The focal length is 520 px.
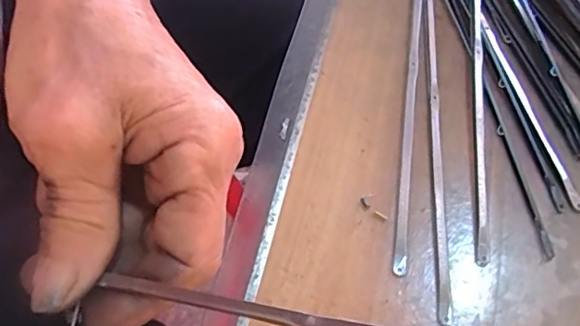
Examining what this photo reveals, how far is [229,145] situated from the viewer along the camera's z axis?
0.173 m

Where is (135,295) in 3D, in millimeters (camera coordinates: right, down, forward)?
(-47, 41, 172)

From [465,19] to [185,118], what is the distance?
149 mm

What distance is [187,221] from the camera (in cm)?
16.8

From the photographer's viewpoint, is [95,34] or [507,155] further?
[507,155]

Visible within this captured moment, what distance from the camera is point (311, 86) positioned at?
9.33 inches

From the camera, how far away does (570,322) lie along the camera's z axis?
0.184 metres

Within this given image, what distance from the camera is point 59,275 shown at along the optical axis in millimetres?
171

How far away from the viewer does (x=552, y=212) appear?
0.655 ft

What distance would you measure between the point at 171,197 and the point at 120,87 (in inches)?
1.47

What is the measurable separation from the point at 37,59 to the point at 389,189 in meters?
0.133

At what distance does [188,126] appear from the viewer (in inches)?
6.46

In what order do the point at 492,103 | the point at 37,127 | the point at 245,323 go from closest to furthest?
the point at 37,127 → the point at 245,323 → the point at 492,103

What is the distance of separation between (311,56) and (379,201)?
0.260 ft

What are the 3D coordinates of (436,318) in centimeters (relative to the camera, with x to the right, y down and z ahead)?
(5.3, 5.6, 18.9)

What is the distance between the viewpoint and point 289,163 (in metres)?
0.221

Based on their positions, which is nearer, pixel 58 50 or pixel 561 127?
pixel 58 50

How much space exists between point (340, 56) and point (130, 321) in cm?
14.2

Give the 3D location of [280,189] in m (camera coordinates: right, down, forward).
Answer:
(-0.003, 0.011, 0.217)

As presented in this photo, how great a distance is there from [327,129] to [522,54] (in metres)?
0.098

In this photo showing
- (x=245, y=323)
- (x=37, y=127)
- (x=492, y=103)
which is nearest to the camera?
(x=37, y=127)

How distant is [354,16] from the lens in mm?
252

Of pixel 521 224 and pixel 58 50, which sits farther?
pixel 521 224
